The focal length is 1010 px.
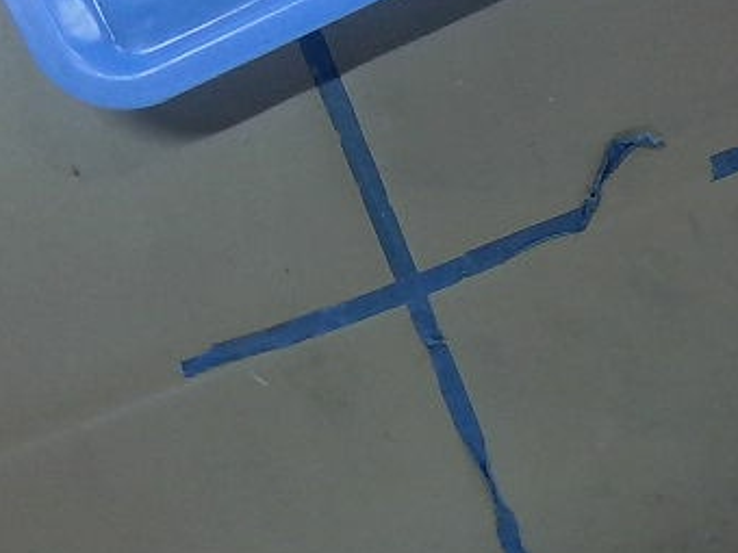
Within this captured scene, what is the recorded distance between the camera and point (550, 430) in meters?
0.42

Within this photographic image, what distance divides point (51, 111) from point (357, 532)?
214 millimetres

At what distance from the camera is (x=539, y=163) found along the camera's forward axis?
412mm

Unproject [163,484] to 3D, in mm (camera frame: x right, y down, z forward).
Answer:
(-86, 88, 437)

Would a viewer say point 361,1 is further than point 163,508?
No

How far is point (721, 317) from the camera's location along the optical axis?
0.41 metres

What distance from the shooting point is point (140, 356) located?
1.419ft

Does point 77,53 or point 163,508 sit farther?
point 163,508

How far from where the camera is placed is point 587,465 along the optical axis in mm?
421

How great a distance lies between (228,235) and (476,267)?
4.04 inches

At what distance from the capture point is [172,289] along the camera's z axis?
0.43m

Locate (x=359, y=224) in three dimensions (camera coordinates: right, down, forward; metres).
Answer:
(-0.004, -0.021, 0.420)

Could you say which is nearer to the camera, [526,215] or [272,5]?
[272,5]

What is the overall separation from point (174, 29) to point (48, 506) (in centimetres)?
20.6

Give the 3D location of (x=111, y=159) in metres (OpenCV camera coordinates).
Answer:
(-0.104, -0.047, 0.426)

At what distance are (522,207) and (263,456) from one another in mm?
151

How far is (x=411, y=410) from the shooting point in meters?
0.42

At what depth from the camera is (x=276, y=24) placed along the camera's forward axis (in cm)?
38.6

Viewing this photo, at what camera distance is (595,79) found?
0.41 m

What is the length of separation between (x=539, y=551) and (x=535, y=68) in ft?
0.67

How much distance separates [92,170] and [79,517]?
5.75 inches
